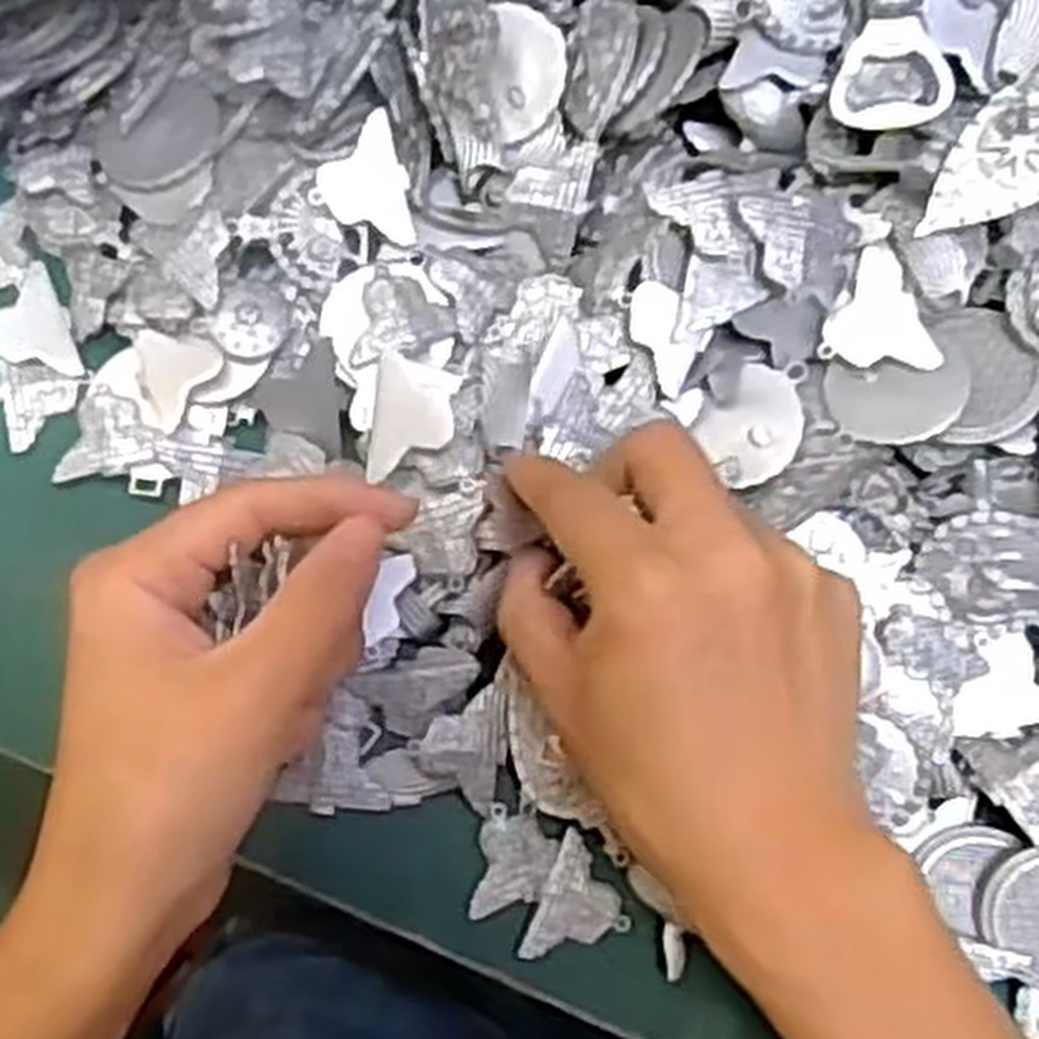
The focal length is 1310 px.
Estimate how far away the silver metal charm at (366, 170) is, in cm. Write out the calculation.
Opposite edges: (370, 112), (414, 247)
True span ≈ 4.0 cm
Span in the image = √((414 - 370)² + (247 - 112)²) = 142 px
Depth = focal length × true span / span in the image = 1310 × 4.0 / 142 = 36.9 cm
